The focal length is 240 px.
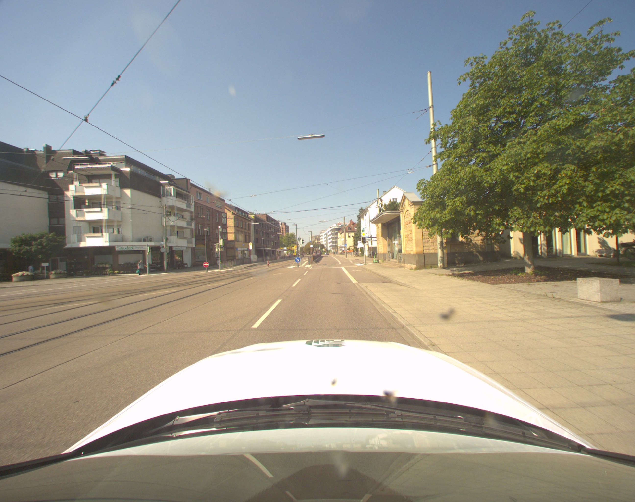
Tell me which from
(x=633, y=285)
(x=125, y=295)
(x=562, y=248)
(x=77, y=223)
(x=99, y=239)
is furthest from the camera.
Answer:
(x=77, y=223)

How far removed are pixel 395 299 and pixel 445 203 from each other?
448cm

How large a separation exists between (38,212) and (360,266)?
37.2m

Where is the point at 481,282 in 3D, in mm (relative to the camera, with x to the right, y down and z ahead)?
(6397, 1301, 9556)

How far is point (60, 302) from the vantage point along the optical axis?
979 cm

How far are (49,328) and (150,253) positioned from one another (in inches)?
1177

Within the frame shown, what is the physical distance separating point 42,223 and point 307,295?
1485 inches

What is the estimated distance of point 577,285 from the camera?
580 cm

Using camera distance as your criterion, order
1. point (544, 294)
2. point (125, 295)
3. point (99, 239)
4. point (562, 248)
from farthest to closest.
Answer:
point (99, 239) → point (562, 248) → point (125, 295) → point (544, 294)

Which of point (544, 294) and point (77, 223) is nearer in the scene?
point (544, 294)

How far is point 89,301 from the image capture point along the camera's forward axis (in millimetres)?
9639

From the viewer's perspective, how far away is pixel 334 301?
7.45 m

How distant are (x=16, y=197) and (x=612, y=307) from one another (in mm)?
44471

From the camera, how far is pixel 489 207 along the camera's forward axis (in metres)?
9.25

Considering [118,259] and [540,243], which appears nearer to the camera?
[540,243]

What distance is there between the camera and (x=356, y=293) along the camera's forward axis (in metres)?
8.99

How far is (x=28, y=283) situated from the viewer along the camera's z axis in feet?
68.5

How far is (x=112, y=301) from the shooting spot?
941 cm

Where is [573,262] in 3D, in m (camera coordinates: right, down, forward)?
(14.27, 0.74, 13.47)

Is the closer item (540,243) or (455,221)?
(455,221)

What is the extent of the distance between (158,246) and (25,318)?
26592 millimetres

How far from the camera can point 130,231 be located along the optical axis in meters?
28.1

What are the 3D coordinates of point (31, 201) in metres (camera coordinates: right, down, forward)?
(-32.79, -5.34, 26.79)
